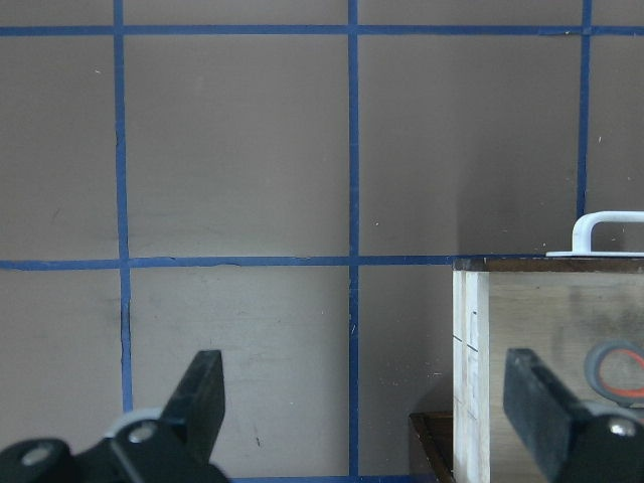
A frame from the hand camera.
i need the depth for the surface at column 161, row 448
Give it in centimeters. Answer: Roughly 9.3 centimeters
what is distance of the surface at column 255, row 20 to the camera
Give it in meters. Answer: Roughly 0.477 meters
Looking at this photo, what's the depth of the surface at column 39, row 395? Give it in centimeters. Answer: Roughly 49.0 centimeters
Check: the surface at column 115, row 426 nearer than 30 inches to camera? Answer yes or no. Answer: Yes
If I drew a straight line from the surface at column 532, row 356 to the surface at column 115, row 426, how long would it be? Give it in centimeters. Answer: Roughly 48.6 centimeters
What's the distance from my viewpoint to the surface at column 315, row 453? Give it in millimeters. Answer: Roughly 500 millimeters
